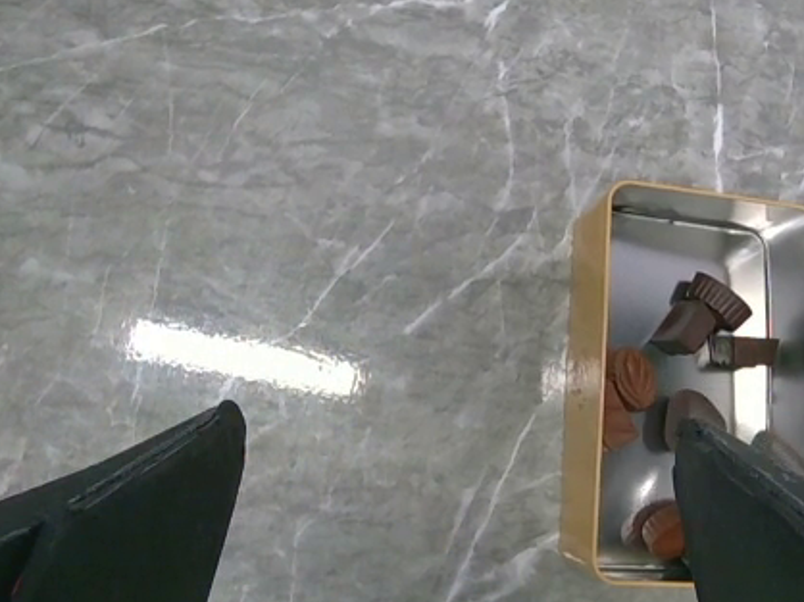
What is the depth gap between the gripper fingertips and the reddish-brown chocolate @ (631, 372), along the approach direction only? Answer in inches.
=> 6
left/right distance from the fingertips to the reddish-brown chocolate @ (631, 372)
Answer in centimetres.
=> 8 right
